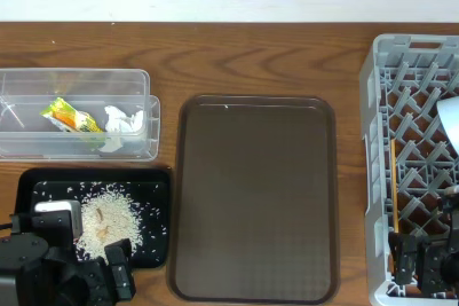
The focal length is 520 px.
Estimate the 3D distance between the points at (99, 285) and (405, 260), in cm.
36.5
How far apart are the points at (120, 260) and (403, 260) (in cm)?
33.8
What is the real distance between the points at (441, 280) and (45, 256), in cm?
45.5
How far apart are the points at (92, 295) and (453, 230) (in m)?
0.490
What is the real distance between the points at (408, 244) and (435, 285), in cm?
6.1
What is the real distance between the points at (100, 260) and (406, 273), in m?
0.369
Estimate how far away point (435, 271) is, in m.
0.627
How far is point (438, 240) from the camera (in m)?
0.626
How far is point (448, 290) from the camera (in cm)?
64.0
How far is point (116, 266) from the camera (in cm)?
57.9
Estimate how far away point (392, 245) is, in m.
0.701
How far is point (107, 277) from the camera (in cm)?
55.9
